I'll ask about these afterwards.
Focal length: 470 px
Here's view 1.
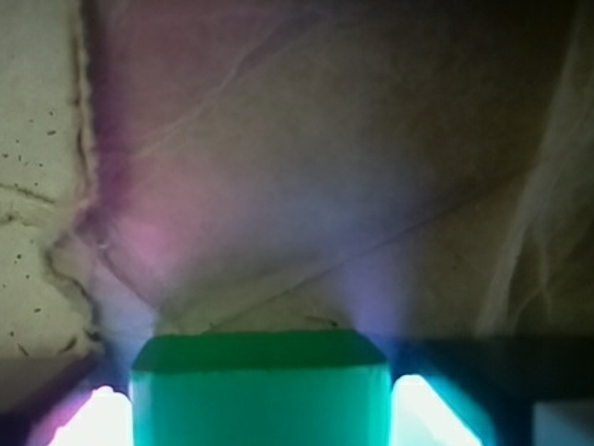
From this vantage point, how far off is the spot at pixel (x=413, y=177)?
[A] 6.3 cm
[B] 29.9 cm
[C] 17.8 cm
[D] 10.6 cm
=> A
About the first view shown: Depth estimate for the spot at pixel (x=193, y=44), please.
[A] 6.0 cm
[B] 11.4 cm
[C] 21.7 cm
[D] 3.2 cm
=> A
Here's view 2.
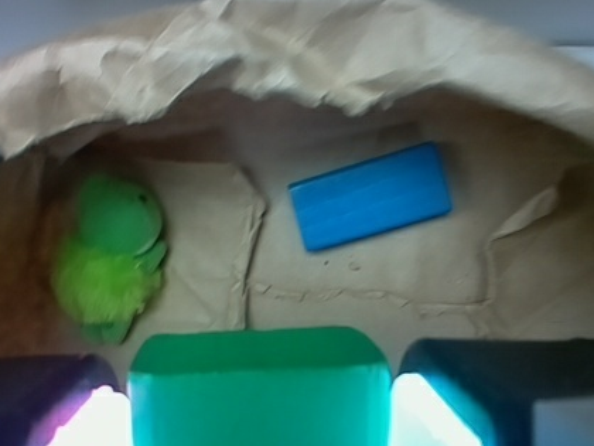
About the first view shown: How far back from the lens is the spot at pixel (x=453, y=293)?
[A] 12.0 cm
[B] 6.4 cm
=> B
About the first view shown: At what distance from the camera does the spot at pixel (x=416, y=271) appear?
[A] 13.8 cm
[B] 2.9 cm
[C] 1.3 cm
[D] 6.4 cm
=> D
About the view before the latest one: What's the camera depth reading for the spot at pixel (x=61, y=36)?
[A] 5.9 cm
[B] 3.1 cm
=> A
